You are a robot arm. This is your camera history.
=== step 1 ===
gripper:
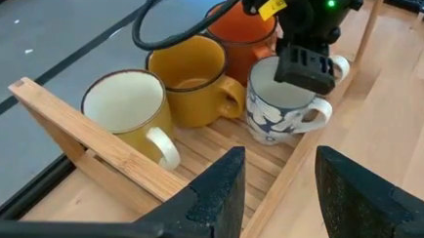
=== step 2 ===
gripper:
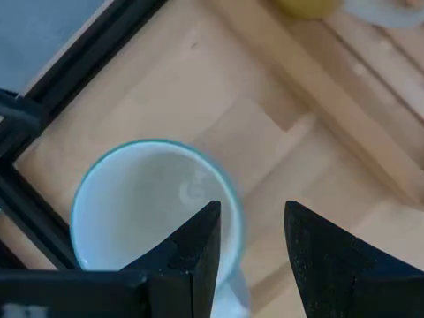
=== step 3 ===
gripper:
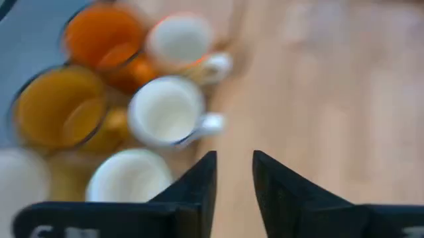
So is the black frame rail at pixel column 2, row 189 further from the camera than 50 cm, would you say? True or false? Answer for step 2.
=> false
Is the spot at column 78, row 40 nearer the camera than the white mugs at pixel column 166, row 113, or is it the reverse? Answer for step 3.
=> the white mugs at pixel column 166, row 113
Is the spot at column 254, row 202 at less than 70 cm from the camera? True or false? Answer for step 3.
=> true
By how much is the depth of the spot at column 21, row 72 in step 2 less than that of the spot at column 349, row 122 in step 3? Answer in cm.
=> 12.1 cm
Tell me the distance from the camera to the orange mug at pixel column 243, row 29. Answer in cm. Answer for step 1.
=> 51.5 cm
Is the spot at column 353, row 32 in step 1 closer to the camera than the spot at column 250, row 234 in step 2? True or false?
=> false
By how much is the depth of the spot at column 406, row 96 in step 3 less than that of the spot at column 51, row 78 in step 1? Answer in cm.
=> 149.6 cm
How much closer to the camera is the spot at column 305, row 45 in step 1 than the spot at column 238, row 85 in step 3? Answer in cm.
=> 6.5 cm
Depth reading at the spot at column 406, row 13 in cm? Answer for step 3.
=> 45.0 cm
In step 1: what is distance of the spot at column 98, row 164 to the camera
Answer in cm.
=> 45.1 cm
